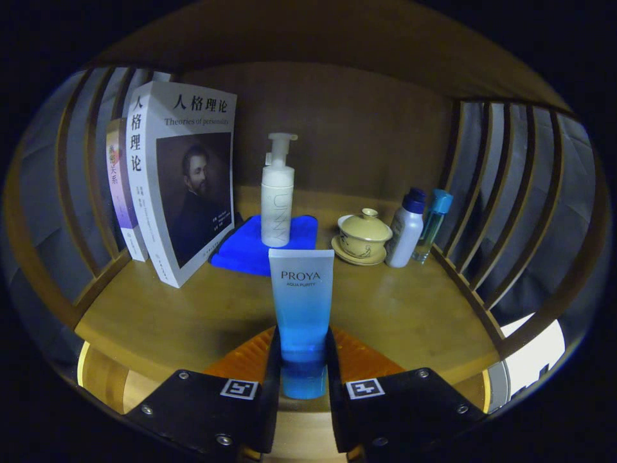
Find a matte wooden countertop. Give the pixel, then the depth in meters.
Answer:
[155, 321], 0.163 meters

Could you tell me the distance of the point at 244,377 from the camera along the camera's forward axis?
0.226ft

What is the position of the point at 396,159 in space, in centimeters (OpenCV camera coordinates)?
(15.8, -14.9, 33.6)

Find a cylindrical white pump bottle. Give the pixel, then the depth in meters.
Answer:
(277,192), 0.259 meters

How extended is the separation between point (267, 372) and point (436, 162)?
434mm

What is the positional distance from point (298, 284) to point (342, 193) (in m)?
0.297

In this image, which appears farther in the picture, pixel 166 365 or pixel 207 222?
pixel 207 222

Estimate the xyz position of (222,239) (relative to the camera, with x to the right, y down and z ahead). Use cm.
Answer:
(-13.3, 1.3, 30.4)

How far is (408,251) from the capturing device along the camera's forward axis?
28.4 cm

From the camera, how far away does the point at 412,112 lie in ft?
0.926

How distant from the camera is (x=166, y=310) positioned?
18.0 cm

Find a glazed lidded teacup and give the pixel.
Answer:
(362, 235)

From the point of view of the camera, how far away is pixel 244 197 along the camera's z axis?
369 millimetres

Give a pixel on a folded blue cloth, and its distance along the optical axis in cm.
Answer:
[246,247], 27.5 cm

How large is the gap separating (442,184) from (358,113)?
22.0 centimetres

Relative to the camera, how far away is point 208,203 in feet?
0.836

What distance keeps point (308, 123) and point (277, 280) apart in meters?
0.307

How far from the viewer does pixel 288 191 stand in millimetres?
265

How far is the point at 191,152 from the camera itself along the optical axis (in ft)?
0.622

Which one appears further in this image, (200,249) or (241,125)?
(241,125)

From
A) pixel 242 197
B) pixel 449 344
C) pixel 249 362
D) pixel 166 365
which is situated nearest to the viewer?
pixel 249 362
